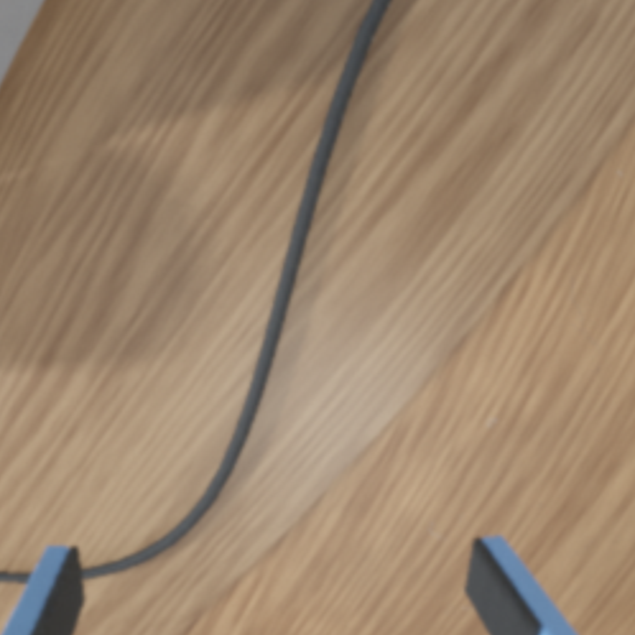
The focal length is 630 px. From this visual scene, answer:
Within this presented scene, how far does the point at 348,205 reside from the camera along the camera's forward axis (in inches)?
8.84

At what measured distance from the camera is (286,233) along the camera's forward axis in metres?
0.229

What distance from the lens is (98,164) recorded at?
0.745 feet

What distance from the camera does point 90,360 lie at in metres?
0.248

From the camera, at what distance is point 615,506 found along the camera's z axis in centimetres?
24.9
